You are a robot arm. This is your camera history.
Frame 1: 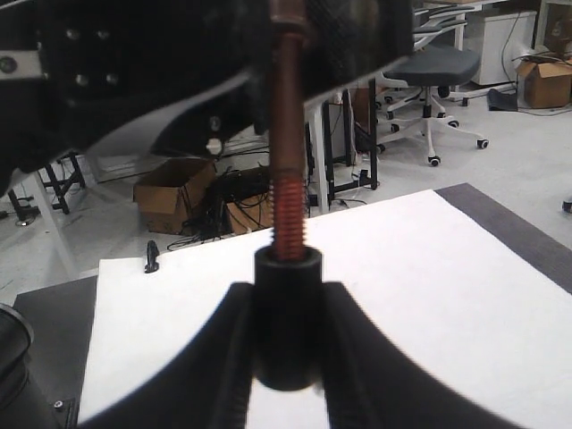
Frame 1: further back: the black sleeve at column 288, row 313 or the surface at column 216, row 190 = surface at column 216, row 190
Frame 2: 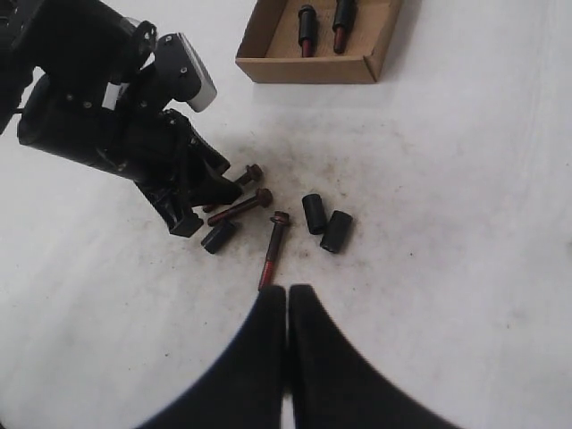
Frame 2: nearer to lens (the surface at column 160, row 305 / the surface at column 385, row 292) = surface at column 385, row 292
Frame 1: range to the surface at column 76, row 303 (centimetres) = 65.7
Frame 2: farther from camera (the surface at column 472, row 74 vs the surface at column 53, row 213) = surface at column 53, row 213
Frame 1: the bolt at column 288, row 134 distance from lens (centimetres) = 10.4
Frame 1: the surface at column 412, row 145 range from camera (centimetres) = 271.2
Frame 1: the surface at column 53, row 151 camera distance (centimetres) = 14.8
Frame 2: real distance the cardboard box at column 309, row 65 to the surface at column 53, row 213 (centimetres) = 38.1
